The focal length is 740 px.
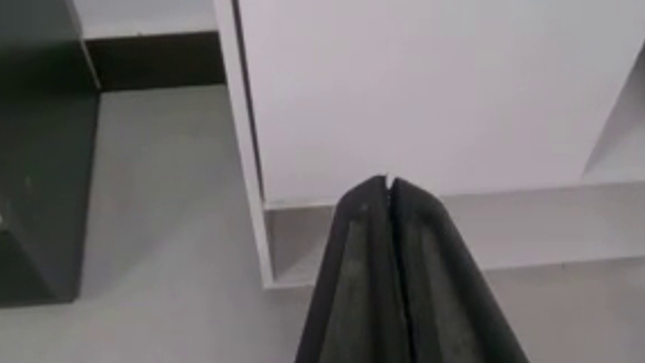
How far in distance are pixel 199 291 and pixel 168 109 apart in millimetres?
213

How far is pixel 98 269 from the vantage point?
2.101 feet

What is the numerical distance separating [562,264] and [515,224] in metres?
0.06

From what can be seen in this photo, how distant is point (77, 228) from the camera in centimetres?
64.2

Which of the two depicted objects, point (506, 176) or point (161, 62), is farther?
point (161, 62)

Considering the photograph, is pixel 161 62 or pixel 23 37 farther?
pixel 161 62

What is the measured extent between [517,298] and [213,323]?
258mm

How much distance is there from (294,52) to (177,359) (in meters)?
0.30

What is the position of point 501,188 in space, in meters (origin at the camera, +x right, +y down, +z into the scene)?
(0.128, 0.005, 0.527)

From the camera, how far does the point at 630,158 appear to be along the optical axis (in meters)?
0.53

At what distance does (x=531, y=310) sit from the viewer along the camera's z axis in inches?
24.13

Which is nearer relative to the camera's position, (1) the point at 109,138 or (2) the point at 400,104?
(2) the point at 400,104

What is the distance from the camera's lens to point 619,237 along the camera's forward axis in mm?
629

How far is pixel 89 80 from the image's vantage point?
724mm

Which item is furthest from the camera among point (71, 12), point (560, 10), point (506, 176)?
point (71, 12)

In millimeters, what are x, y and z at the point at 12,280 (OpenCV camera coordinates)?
(-250, 81, 593)

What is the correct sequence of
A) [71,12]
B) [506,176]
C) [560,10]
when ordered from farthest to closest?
[71,12] → [506,176] → [560,10]

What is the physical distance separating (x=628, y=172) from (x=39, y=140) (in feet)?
1.44

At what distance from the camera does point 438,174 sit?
0.51 metres

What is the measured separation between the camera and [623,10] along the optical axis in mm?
396

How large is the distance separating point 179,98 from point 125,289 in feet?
0.72

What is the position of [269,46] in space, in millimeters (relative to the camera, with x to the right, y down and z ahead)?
(-28, -72, 402)

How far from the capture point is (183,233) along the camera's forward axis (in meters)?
0.66
